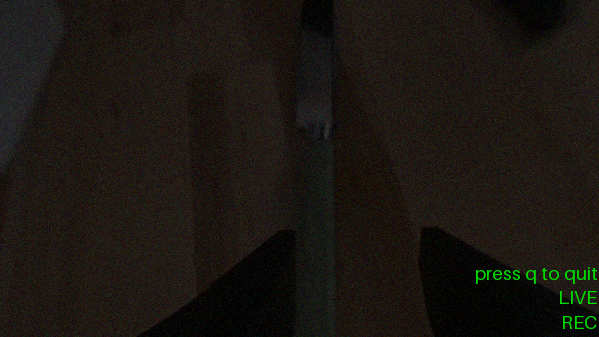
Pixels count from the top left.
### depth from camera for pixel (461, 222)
~17.7 centimeters

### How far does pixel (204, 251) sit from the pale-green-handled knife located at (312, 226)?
~4.6 centimeters

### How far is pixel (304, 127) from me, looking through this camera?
~20.6 centimeters

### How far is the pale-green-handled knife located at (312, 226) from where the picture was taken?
~18.2 centimeters

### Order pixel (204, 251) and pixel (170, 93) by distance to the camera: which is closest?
Pixel (204, 251)

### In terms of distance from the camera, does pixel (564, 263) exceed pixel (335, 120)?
Nope

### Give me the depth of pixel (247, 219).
~19.2 centimeters

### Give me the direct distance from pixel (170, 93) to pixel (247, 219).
~8.2 centimeters

